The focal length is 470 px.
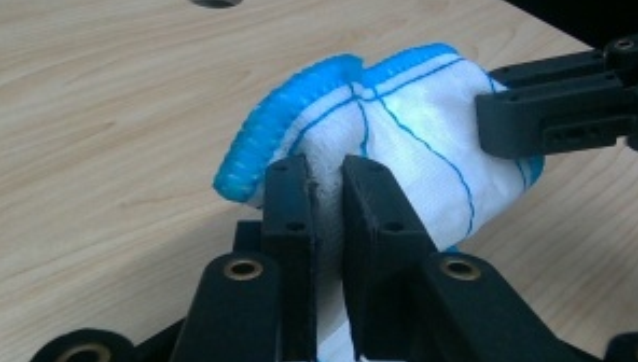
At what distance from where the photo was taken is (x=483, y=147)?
0.526 feet

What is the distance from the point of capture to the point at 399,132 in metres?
0.145

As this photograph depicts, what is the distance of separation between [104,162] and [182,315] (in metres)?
0.098

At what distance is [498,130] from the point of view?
155 millimetres

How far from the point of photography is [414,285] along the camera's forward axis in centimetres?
7.2

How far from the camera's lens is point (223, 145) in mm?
263

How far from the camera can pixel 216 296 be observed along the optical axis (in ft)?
0.205

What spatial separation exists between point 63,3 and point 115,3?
0.121 feet

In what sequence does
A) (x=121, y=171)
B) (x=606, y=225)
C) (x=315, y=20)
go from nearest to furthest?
1. (x=121, y=171)
2. (x=606, y=225)
3. (x=315, y=20)

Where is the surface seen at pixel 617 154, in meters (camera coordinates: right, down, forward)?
(0.198, -0.018, 0.327)

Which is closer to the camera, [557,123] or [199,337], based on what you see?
[199,337]

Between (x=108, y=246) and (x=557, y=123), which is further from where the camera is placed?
(x=108, y=246)

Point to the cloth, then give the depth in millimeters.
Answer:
(406,126), 150 millimeters

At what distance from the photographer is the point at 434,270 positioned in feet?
0.227

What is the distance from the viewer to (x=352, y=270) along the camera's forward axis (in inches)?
3.48

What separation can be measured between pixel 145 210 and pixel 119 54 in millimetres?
136

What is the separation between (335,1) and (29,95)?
258mm

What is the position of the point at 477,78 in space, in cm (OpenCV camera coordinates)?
(5.2, -3.4, 16.1)
